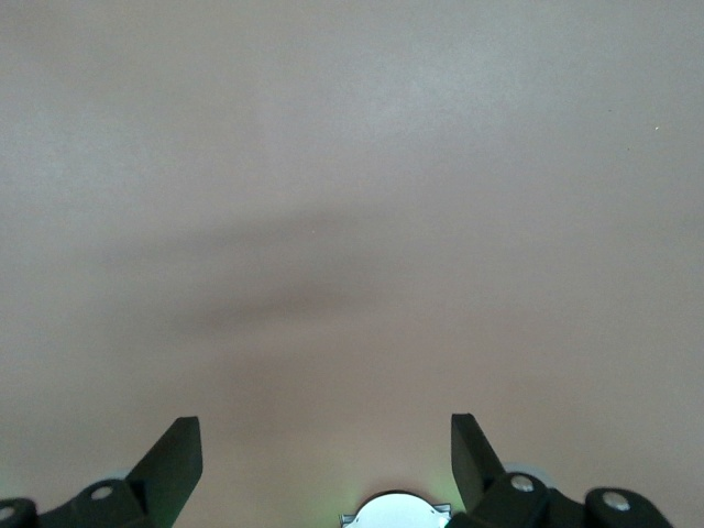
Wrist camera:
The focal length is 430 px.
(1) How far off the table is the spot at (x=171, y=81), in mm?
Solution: 0 mm
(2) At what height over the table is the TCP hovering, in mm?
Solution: 436 mm
